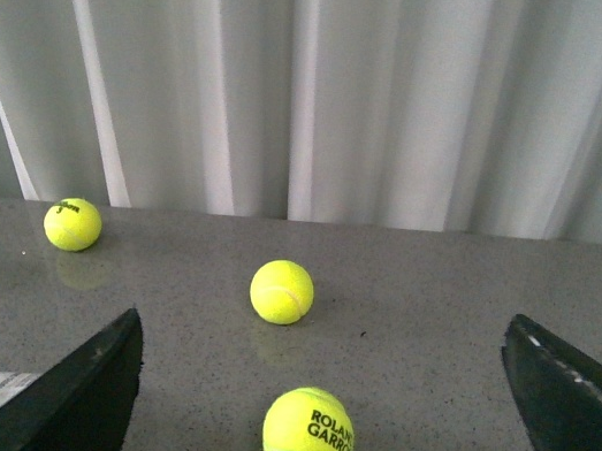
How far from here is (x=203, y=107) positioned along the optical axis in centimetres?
62.7

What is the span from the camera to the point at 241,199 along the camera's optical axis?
0.684 metres

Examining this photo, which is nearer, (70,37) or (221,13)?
(221,13)

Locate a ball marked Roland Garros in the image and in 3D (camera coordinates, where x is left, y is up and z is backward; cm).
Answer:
[309,436], at (-0.5, -14.1, -30.7)

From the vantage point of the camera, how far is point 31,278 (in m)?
0.539

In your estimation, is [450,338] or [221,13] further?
[221,13]

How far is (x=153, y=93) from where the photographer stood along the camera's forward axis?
2.067 ft

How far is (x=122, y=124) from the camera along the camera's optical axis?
24.74 inches

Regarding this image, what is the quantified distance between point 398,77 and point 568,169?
0.844 ft

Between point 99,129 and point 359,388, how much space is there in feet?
1.600

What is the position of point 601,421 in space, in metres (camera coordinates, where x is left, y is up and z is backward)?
(-0.048, -0.032, -0.076)

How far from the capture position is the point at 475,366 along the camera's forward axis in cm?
46.0

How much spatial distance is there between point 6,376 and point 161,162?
39.3cm

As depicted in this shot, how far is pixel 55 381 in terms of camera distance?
7.2cm

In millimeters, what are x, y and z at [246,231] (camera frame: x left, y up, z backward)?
(78, -9, -657)

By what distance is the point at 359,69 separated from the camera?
0.588 m

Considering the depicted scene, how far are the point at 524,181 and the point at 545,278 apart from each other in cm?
14.5
